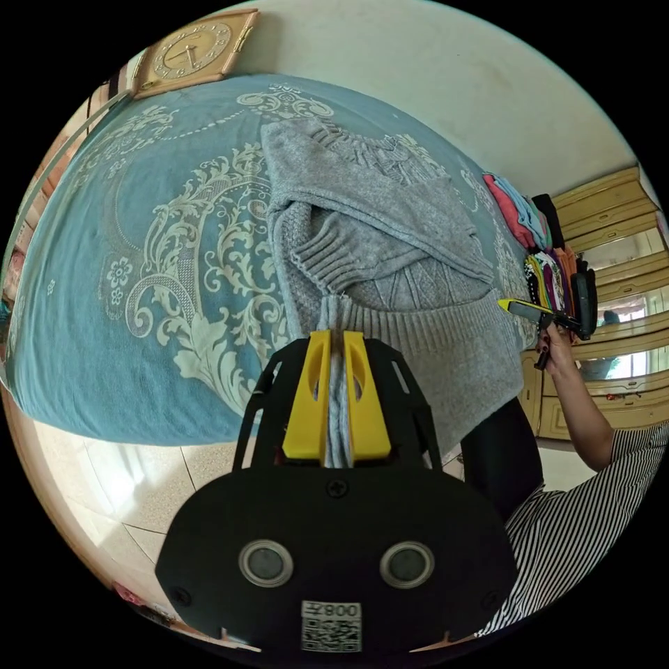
- How far is the spot at [320, 277] from me, looking through this camera? Answer in a sentence.
- It's about 20.7 centimeters away.
- How far is the spot at [231, 342] from me, looking through this camera? Answer in a sentence.
- It's about 18.6 centimeters away.
- How far is the spot at [208, 451] from me, looking through this camera? Answer in a sentence.
- It's about 59.6 centimeters away.
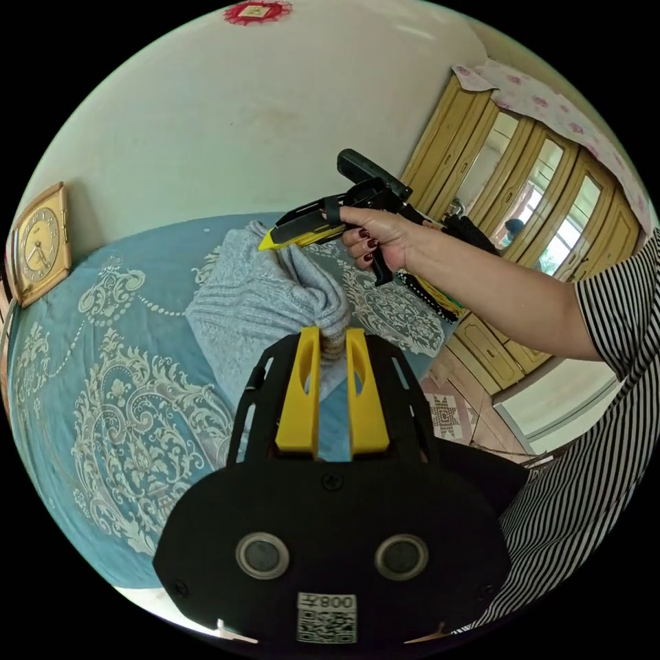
- How far is the spot at [225, 411] from me, looking through this camera? Answer in a sentence.
- It's about 29.3 centimeters away.
- How far is the spot at [480, 436] from me, looking through this camera? Answer in a sentence.
- It's about 113.2 centimeters away.
- How far is the spot at [368, 285] from me, looking through this camera? Answer in a sentence.
- It's about 69.3 centimeters away.
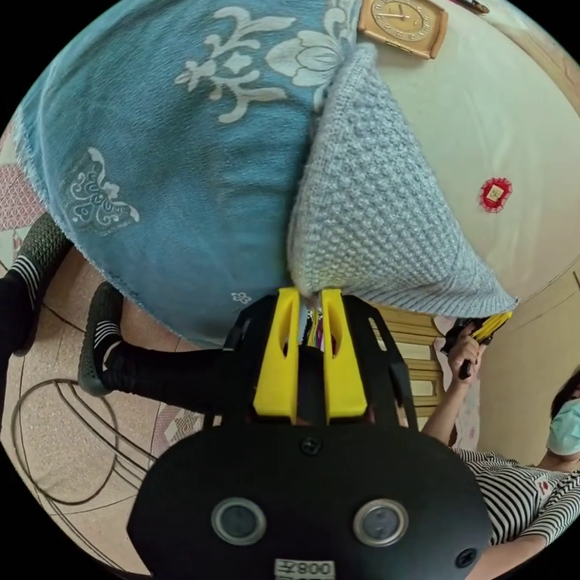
- How far is the spot at [180, 154] from me, looking through this camera? Answer in a sentence.
- It's about 8.7 centimeters away.
- How far is the spot at [221, 301] from me, looking through this camera? Answer in a sentence.
- It's about 24.5 centimeters away.
- How far is the spot at [208, 248] from me, looking through this camera? Answer in a sentence.
- It's about 16.3 centimeters away.
